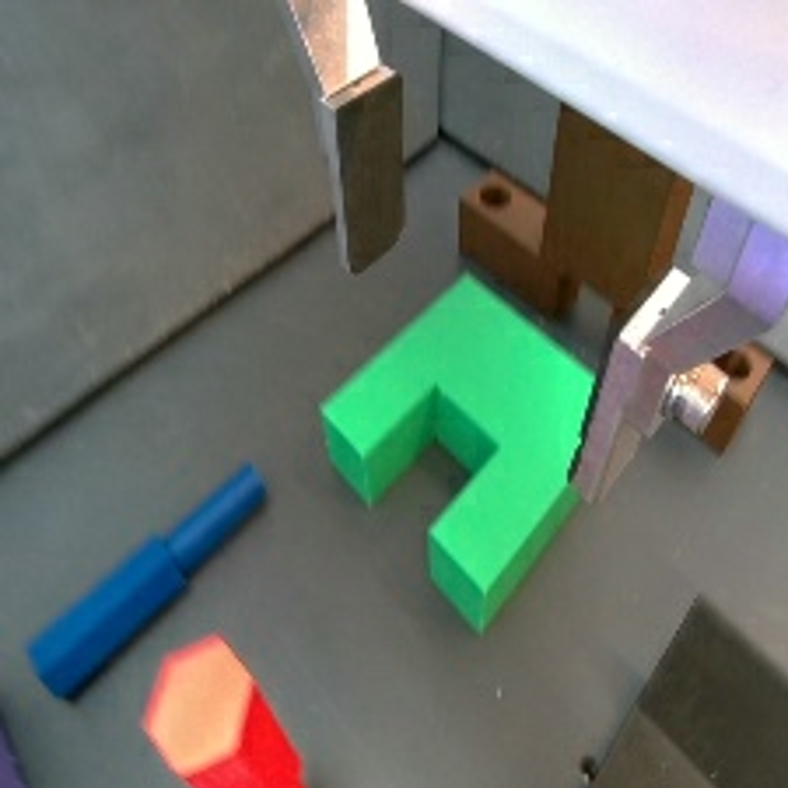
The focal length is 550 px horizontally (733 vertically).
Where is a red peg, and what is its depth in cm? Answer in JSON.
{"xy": [208, 716], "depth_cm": 11.8}
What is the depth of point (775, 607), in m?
0.238
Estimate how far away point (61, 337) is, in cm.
27.7
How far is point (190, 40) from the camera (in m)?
0.300
